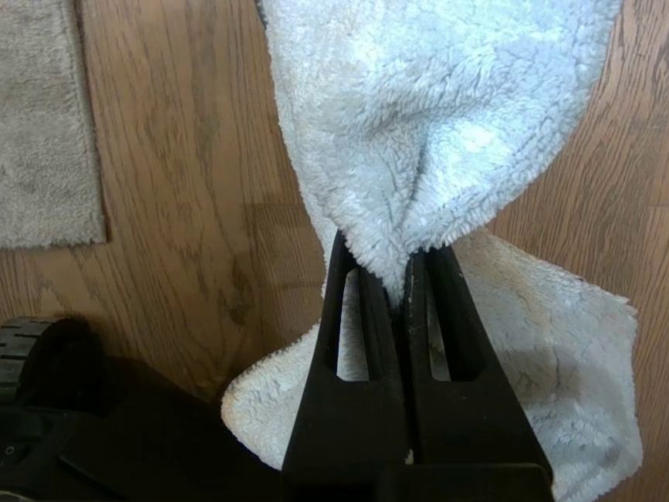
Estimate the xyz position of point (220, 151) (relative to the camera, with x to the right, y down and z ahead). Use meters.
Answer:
(-0.109, -0.095, 0.468)

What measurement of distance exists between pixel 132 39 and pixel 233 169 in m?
0.142

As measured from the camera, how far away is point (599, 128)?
44.0cm

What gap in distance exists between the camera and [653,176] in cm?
45.3

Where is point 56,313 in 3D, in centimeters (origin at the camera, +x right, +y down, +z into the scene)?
(-30.6, 6.8, 54.6)

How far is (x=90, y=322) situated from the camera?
547mm

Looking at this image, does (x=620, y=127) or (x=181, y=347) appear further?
(x=181, y=347)

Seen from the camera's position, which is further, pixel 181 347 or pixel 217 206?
pixel 181 347

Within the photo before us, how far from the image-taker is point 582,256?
486 millimetres

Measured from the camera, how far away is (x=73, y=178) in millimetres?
468

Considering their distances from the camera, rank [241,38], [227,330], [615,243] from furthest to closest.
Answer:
[227,330], [615,243], [241,38]

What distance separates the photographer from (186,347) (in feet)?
1.810

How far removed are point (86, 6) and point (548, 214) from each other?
1.512ft

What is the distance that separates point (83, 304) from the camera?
539 mm

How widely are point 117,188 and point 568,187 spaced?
436 millimetres

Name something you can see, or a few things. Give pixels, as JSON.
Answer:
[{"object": "cloth", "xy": [440, 102]}]

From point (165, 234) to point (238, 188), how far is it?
9.1 cm

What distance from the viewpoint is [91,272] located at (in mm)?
524
